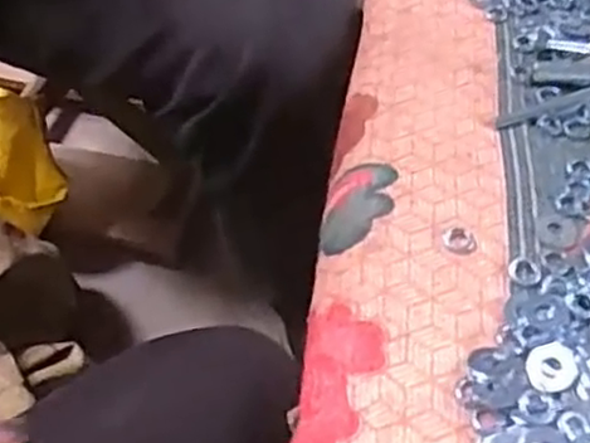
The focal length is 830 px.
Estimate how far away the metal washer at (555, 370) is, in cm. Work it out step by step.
Opposite edges: (524, 367), (578, 367)
Actual span ≈ 2.2 cm
Span in pixels = 578 - 524 = 54 px
Depth = focal length * actual span / span in pixels = 830 * 2.2 / 54 = 33.8 cm
